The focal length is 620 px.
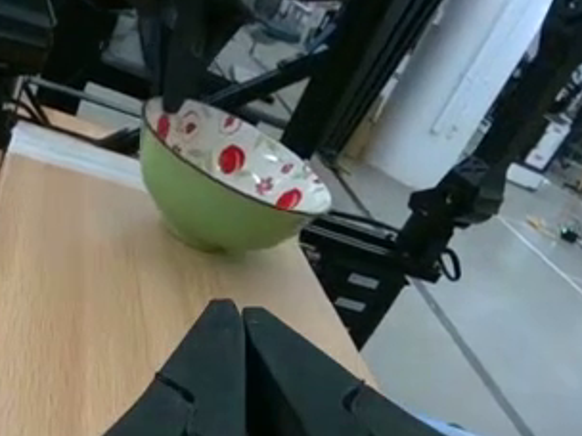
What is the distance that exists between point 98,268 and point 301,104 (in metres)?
0.495

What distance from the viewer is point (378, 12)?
696 millimetres

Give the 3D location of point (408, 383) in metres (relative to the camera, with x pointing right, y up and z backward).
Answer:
(0.436, -0.635, -2.469)

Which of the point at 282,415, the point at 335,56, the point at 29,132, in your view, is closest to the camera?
the point at 282,415

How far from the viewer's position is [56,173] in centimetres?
35.2

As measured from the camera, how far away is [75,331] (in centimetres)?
24.0

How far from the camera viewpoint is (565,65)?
0.790 metres

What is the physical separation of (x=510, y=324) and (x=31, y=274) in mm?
3480

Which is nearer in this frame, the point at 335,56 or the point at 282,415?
the point at 282,415

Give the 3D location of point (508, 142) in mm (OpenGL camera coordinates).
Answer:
(266, 94, -829)

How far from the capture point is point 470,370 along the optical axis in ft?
9.191

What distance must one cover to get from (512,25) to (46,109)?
383.1 cm

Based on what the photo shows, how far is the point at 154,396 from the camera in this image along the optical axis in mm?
69

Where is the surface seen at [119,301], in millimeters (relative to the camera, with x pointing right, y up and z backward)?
(-78, -38, -272)

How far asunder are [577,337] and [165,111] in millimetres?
3823

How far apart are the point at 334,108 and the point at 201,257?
43.7 cm

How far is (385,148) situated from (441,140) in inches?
15.08

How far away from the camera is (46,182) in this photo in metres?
0.335

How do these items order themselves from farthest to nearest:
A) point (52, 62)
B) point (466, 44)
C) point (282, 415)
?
point (466, 44) → point (52, 62) → point (282, 415)

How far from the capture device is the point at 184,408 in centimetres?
6.7

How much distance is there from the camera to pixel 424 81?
4366 mm

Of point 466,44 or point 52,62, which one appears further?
point 466,44

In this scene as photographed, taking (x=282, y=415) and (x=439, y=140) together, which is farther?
(x=439, y=140)
